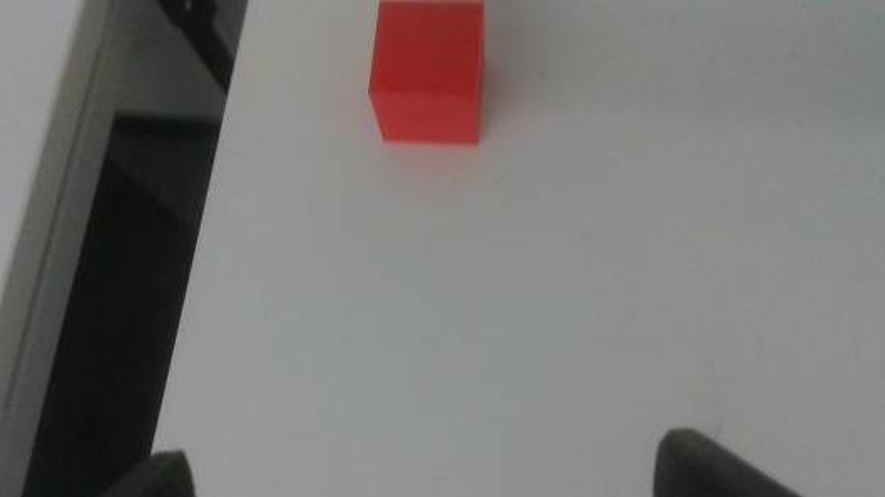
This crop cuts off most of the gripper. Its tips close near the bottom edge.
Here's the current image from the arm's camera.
Hand cam up/down from the gripper axis for the red cube located at x=429, y=71 - Up.
fingertip approach distance the red cube located at x=429, y=71 - 0.256 m.
